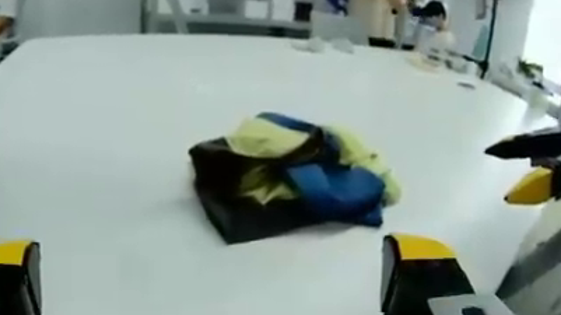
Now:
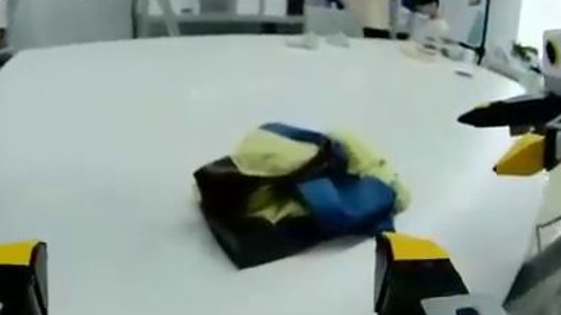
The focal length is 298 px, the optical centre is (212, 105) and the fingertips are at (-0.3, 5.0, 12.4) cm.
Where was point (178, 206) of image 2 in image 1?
[172, 185]
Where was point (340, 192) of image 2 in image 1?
[330, 179]
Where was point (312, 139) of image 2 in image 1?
[305, 129]
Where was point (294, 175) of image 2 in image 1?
[285, 159]
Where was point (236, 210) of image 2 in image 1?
[228, 189]
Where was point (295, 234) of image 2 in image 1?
[284, 215]
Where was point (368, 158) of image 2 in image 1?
[360, 151]
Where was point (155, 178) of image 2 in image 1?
[152, 161]
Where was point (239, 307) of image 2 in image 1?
[229, 286]
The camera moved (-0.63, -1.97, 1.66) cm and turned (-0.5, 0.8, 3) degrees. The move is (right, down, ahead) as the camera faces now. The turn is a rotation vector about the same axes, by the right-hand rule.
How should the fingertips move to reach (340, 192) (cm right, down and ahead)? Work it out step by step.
Same point in image 1: (330, 179)
Lens distortion: too large to triangulate
Depth ≈ 26.6 cm
Right of the camera ≈ 12.7 cm
Down from the camera ≈ 8.5 cm
From the fingertips = (right, down, depth) - fingertips = (12.7, 8.5, 26.6) - (-0.3, 5.0, 12.4) = (13.0, 3.5, 14.2) cm
Between the fingers? no
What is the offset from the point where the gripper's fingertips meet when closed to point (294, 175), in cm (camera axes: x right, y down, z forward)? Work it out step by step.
Same point in image 1: (285, 159)
Lens distortion: too large to triangulate
Depth ≈ 26.8 cm
Right of the camera ≈ 7.8 cm
Down from the camera ≈ 6.6 cm
From the fingertips = (right, down, depth) - fingertips = (7.8, 6.6, 26.8) - (-0.3, 5.0, 12.4) = (8.1, 1.6, 14.4) cm
Between the fingers? no
